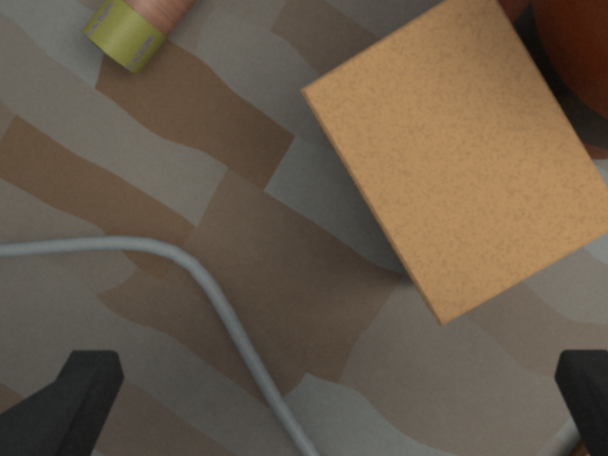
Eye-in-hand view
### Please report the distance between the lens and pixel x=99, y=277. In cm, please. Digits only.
20.2

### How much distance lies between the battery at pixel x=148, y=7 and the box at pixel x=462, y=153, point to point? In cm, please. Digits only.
11.1

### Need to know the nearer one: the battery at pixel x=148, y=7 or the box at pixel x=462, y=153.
box

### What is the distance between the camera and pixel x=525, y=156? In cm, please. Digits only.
12.2

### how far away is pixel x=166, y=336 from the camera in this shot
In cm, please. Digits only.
20.0

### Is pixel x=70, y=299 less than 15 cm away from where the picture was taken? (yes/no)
no

